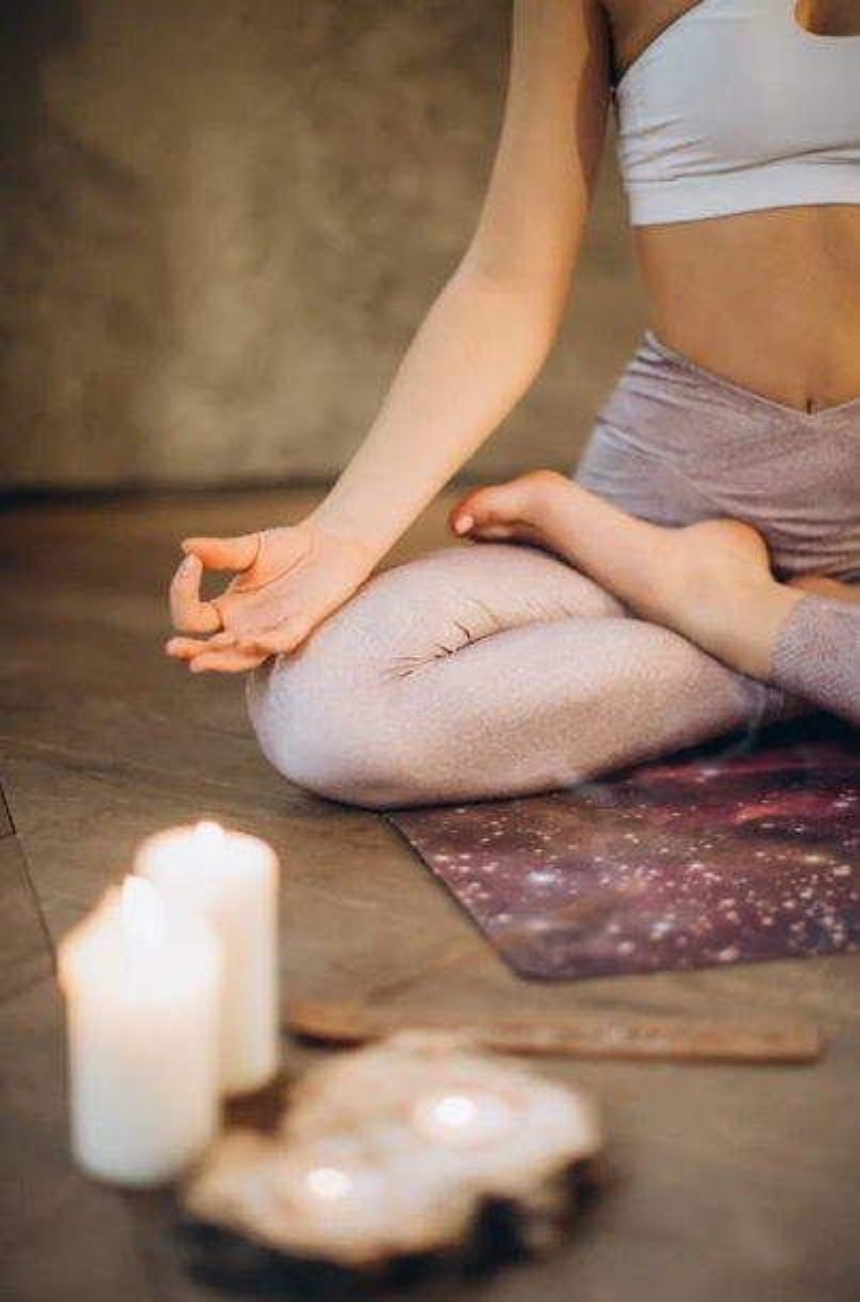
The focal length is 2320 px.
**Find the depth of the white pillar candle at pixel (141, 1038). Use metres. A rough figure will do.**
1.0 meters

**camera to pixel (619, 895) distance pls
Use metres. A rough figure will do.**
1.3 meters

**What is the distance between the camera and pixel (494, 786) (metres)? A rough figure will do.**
1.4 meters

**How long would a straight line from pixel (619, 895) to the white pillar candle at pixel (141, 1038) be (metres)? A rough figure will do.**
0.4 meters

